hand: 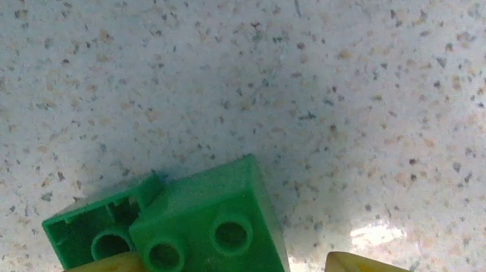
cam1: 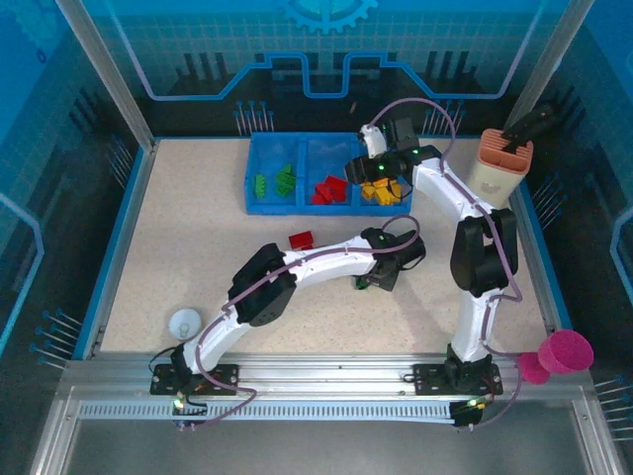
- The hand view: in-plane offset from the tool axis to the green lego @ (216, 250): Left 0.005 meters and up 0.016 meters
